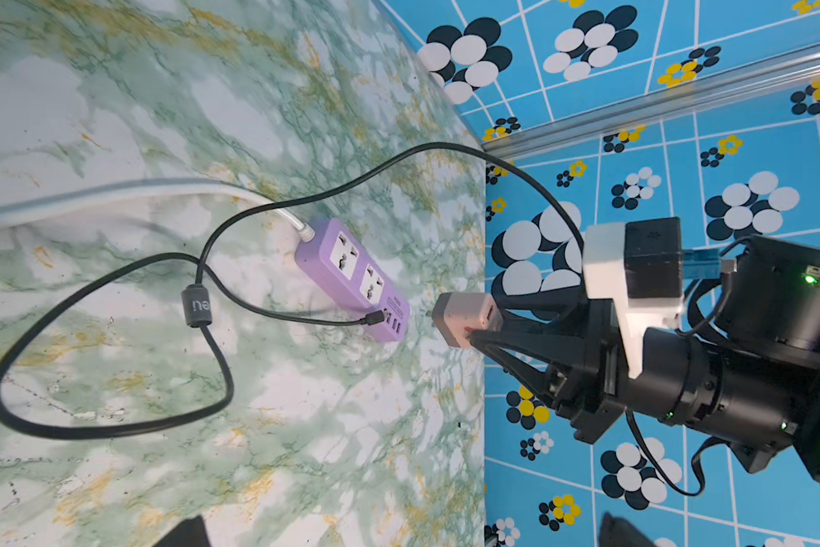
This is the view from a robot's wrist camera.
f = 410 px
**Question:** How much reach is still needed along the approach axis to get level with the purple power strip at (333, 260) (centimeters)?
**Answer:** 29.5 centimeters or so.

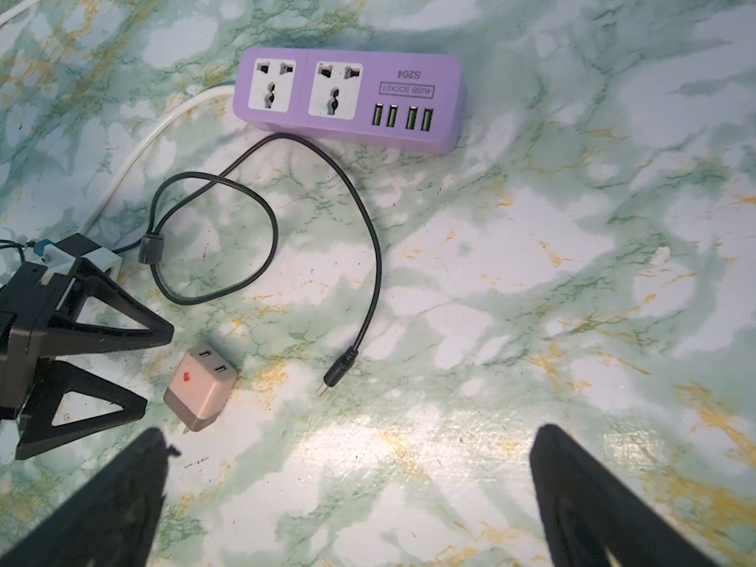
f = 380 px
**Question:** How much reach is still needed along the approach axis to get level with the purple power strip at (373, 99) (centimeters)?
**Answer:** 17.9 centimeters or so.

